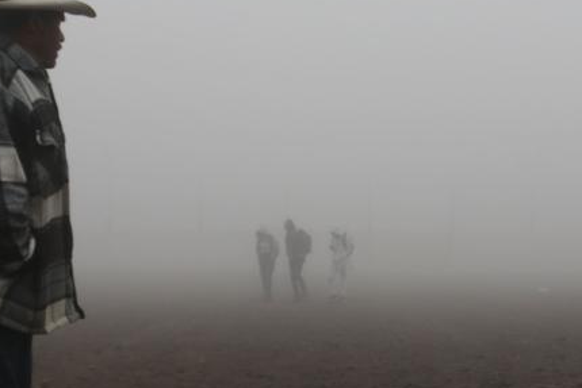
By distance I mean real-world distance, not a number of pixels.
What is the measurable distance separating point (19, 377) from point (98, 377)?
6726mm

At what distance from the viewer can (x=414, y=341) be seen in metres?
15.8

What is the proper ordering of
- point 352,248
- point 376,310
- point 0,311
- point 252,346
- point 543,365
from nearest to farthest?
point 0,311, point 543,365, point 252,346, point 376,310, point 352,248

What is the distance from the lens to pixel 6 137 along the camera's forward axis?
4.36 metres

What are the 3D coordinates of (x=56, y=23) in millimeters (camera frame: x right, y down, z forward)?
(-1060, -768, 4842)

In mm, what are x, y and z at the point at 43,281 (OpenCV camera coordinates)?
(-1072, 384, 4598)

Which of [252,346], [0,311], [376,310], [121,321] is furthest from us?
[376,310]

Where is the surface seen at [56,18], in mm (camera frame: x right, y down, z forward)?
(-1055, -789, 4823)

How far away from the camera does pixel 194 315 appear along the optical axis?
22.5 m

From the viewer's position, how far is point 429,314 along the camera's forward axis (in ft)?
75.5

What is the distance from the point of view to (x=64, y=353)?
562 inches

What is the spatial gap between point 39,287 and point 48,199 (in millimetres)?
383

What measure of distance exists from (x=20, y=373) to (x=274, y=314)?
1851cm

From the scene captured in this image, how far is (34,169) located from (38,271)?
1.45ft

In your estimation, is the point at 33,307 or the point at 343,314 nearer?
the point at 33,307

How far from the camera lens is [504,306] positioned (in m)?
26.4

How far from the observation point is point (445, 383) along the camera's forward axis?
1053cm

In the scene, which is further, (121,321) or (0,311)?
(121,321)

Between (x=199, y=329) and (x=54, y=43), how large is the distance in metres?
14.0

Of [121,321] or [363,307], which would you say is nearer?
[121,321]

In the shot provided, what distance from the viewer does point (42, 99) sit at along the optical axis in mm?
4624

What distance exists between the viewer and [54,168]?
15.2 ft

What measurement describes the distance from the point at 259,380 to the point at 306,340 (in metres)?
5.21
